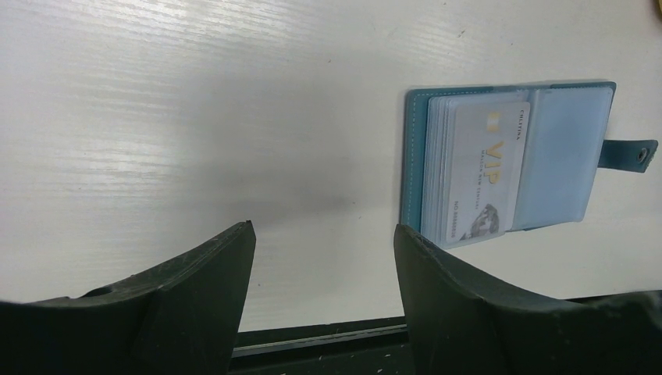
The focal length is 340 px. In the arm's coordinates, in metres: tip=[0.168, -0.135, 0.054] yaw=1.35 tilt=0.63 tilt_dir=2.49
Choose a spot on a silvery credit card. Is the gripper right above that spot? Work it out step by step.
Silvery credit card: at (490, 125)
Where the gripper would land: (303, 193)
Gap right in the picture ≈ 0.111 m
Gap up in the picture ≈ 0.037 m
Picture right, in the arm's axes = (cos(yaw), sin(yaw)) = (cos(1.35), sin(1.35)) = (0.219, 0.976)
Picture up, in the arm's axes = (-sin(yaw), cos(yaw)) = (-0.976, 0.219)
Move = gap right × picture right + gap up × picture up = 0.111 × (0.219, 0.976) + 0.037 × (-0.976, 0.219) = (-0.012, 0.116) m
Target = tip + move = (0.168, -0.135) + (-0.012, 0.116) = (0.156, -0.019) m
Length of the move = √((-0.012)² + 0.116²) = 0.117 m
Lined up (within 0.02 m)? 0.117 ≥ 0.02, so no
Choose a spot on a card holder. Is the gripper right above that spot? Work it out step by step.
Card holder: at (566, 152)
Where the gripper would land: (303, 193)
Gap right in the picture ≈ 0.177 m
Gap up in the picture ≈ 0.016 m
Picture right, in the arm's axes = (cos(yaw), sin(yaw)) = (cos(1.35), sin(1.35)) = (0.219, 0.976)
Picture up, in the arm's axes = (-sin(yaw), cos(yaw)) = (-0.976, 0.219)
Move = gap right × picture right + gap up × picture up = 0.177 × (0.219, 0.976) + 0.016 × (-0.976, 0.219) = (0.023, 0.176) m
Target = tip + move = (0.168, -0.135) + (0.023, 0.176) = (0.191, 0.041) m
Length of the move = √(0.023² + 0.176²) = 0.177 m
Lined up (within 0.02 m)? 0.177 ≥ 0.02, so no
